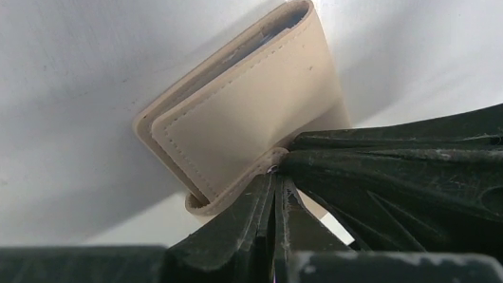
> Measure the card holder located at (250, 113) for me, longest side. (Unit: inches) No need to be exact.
3 in
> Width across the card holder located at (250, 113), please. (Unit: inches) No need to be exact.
2 in
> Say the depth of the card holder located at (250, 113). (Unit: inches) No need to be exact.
5 in
